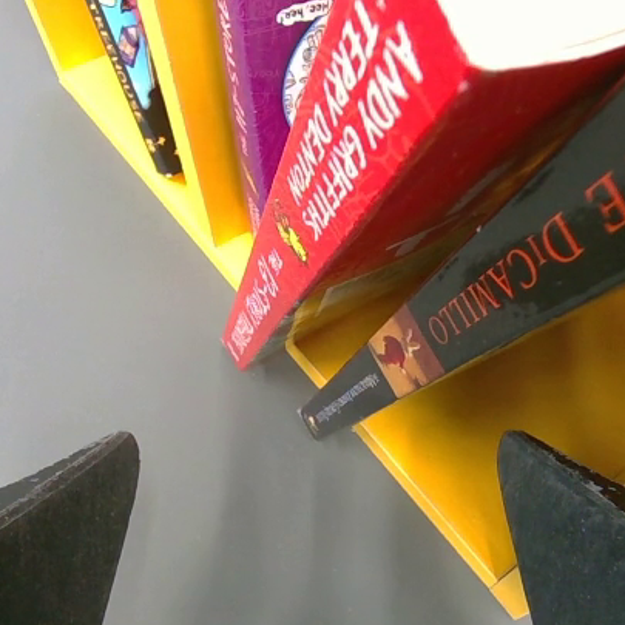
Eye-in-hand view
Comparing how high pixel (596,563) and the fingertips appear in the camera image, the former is lower.
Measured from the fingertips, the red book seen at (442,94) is 10 centimeters away.
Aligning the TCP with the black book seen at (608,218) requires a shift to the right.
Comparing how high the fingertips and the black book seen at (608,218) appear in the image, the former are lower.
